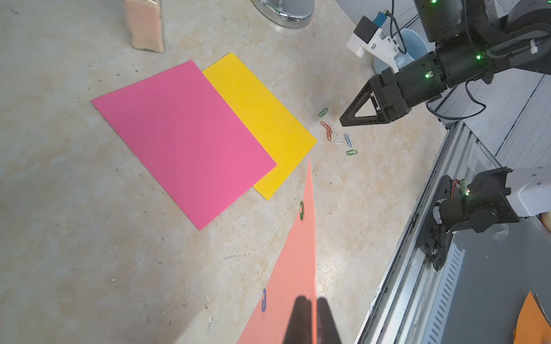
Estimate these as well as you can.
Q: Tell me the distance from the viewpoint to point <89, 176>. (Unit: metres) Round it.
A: Approximately 0.32 metres.
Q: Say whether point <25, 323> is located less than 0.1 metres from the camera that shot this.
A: Nope.
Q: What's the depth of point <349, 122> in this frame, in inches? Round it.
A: Approximately 15 inches.
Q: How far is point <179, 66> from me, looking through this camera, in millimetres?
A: Approximately 393 millimetres.
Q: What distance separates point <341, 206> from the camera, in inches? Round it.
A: Approximately 16 inches.
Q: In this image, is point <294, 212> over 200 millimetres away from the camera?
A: Yep.
